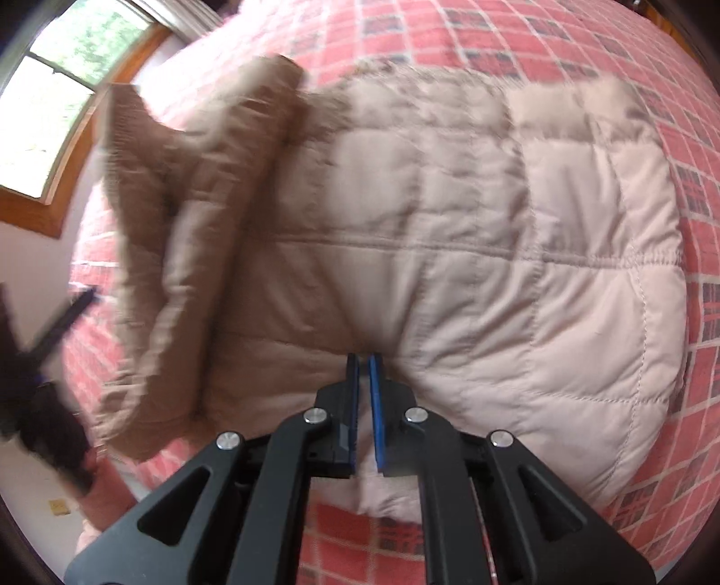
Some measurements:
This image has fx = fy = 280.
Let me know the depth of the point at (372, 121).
I'd say 123 mm.
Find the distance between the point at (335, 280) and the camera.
Close to 120 mm.
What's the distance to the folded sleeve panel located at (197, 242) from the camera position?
It's 106 mm away.
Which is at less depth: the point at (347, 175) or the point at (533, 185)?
The closer one is the point at (533, 185).
